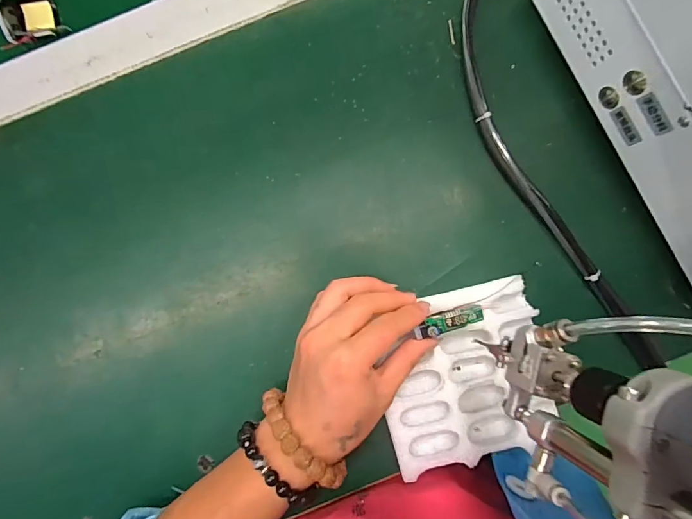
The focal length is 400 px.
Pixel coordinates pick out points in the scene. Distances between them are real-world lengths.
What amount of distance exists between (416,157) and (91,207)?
274mm

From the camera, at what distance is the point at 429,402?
1.038 feet

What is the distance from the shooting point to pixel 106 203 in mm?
311

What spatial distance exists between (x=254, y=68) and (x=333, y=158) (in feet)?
0.34

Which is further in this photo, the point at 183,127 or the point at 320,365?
the point at 183,127

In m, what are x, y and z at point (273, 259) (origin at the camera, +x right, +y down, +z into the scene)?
(-0.062, 0.000, 0.330)

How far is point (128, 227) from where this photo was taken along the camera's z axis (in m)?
0.32

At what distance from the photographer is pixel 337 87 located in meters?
0.34

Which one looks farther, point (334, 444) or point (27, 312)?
point (27, 312)

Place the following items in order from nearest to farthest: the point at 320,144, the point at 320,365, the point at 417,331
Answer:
the point at 320,365 → the point at 417,331 → the point at 320,144

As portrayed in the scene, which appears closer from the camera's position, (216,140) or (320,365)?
(320,365)

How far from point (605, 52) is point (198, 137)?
1.038ft

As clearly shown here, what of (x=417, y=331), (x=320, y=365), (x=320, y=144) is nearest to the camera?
(x=320, y=365)

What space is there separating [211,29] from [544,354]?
346mm

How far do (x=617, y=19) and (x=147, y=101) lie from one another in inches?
14.11

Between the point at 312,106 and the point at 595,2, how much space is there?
21.4 centimetres

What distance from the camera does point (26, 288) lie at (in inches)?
12.49

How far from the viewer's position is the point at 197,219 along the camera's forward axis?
325 millimetres

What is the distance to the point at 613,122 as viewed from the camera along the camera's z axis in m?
0.32

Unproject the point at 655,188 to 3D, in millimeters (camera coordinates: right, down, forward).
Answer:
(233, -54, 320)

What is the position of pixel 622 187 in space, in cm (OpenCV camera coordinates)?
(22.5, -5.9, 34.3)

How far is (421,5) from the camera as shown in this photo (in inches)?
13.45

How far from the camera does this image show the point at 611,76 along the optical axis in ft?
1.00
